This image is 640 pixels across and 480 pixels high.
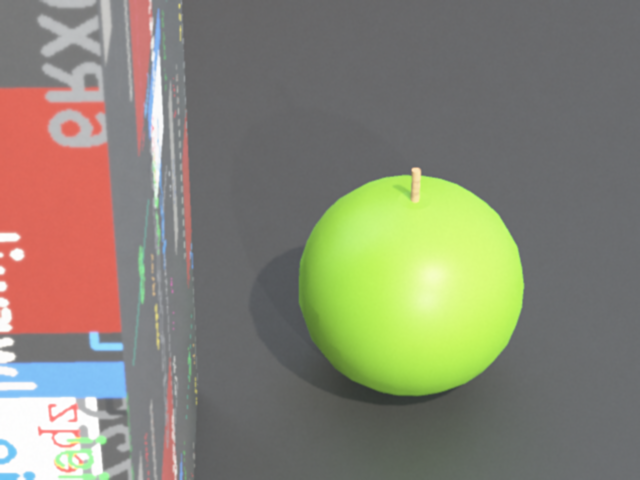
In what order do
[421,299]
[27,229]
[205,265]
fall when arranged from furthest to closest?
[205,265] → [421,299] → [27,229]

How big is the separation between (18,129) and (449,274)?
257 millimetres

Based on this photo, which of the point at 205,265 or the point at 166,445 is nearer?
the point at 166,445

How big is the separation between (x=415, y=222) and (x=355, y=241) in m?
0.018

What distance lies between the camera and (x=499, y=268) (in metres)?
0.482

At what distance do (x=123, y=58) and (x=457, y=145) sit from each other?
374 mm

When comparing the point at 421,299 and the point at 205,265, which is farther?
the point at 205,265

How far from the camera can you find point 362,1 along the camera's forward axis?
71.1cm

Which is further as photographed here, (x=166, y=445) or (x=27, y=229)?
(x=166, y=445)

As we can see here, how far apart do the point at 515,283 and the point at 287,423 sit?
0.078 meters

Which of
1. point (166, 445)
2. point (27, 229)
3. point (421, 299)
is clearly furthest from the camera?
point (421, 299)

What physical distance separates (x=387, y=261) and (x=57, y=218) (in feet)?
0.798

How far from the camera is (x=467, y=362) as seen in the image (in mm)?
484

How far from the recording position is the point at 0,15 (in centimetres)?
21.8

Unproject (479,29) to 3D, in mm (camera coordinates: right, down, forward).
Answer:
(65, -85, 693)

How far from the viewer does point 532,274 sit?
22.02 inches

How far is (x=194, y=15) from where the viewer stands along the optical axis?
2.297 feet

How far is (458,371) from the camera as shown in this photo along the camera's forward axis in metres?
0.486

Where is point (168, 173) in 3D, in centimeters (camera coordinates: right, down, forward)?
(-3.3, -1.4, 37.1)

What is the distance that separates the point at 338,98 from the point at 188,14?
0.293 ft

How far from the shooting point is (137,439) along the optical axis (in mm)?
277

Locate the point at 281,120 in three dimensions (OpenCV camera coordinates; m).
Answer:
(-0.014, -0.044, 0.635)

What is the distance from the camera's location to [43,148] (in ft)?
0.754
